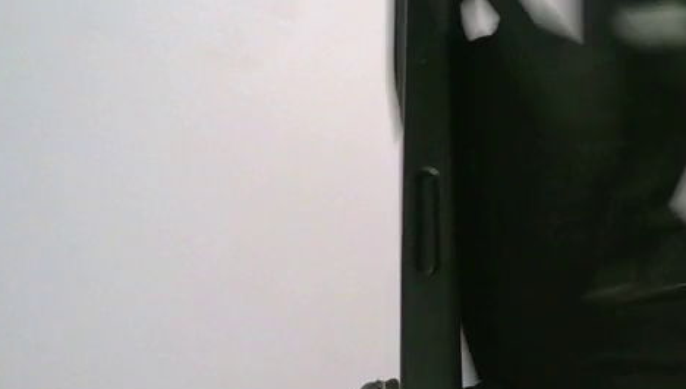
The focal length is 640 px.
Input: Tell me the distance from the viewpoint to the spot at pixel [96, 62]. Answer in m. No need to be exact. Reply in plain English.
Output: The distance between the lens and the spot at pixel [96, 62] is 0.52 meters.
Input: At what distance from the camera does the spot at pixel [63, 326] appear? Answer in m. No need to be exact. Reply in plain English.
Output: From where the picture was taken, the spot at pixel [63, 326] is about 0.56 meters away.
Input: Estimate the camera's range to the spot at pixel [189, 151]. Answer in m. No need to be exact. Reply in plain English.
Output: The depth of the spot at pixel [189, 151] is 0.50 meters.
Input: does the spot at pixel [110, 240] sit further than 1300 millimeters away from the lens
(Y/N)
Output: N
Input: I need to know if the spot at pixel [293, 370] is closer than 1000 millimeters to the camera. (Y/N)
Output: Y
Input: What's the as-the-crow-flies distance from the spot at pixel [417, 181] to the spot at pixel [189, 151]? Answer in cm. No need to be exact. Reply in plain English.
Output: The straight-line distance between the spot at pixel [417, 181] and the spot at pixel [189, 151] is 42 centimeters.
